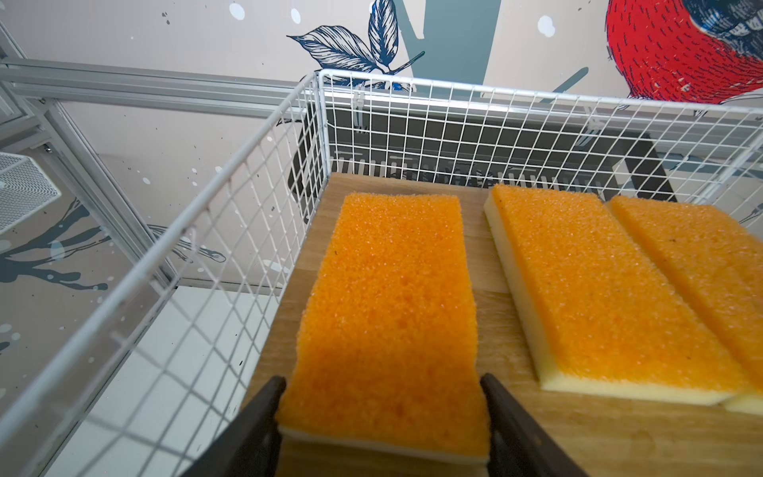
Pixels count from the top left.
Is the left half of the image free of the orange rectangular sponge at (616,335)?
Answer: yes
Starting at the middle of the photo, does the path to the orange rectangular sponge head towards or away from the right border?
Answer: towards
Would the bottom board at (621,436) be left of centre in a horizontally flipped copy of this image?
Answer: yes
